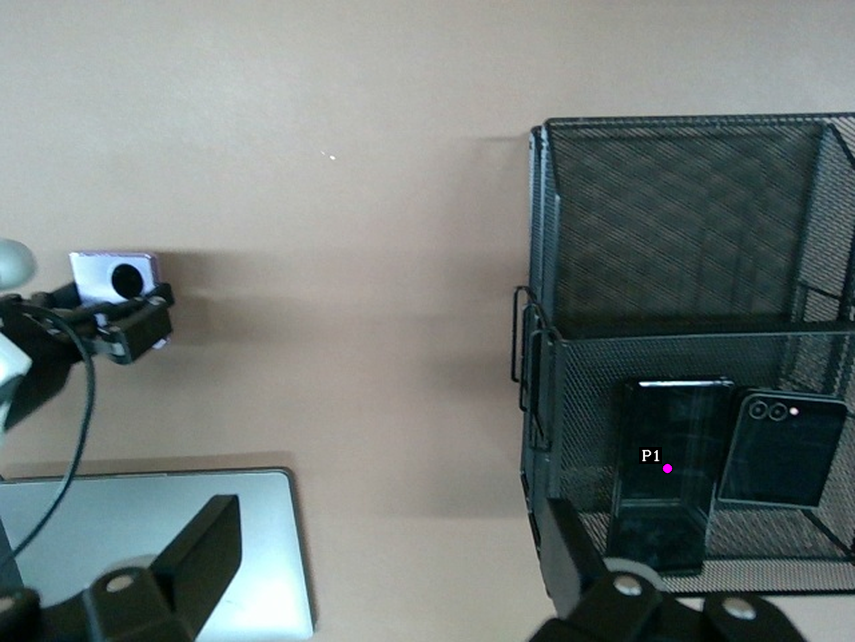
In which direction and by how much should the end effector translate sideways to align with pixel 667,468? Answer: Right 17.8 centimeters.
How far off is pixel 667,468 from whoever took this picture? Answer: 35.9 centimeters.
